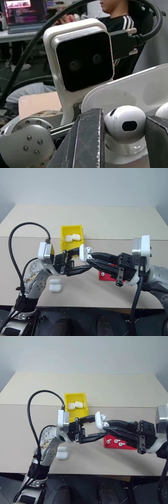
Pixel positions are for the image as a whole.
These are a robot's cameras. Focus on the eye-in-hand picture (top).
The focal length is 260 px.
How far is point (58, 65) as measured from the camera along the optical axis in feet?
0.599

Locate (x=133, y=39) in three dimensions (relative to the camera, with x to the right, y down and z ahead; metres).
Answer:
(0.040, -0.035, 0.207)

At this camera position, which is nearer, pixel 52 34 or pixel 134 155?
pixel 134 155

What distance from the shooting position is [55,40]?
17.9 centimetres

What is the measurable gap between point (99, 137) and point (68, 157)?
0.038 feet

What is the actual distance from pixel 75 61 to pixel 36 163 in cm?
13.0

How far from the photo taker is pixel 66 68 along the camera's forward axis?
18.4 centimetres

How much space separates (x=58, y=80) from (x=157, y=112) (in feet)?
0.248

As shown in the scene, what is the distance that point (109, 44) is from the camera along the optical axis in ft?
0.621

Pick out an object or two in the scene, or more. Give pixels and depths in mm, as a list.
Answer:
- earbud [125,123]: 97 mm

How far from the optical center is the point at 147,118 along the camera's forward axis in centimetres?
9.6

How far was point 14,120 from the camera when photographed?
11.10 inches

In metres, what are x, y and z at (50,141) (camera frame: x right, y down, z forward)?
(-0.033, 0.056, 0.249)

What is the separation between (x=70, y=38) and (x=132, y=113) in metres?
0.094

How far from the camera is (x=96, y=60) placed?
0.190 m
